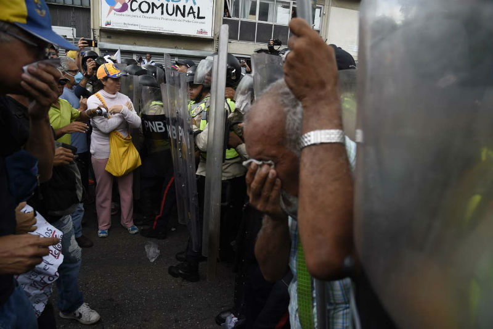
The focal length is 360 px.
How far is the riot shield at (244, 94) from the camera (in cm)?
333.4
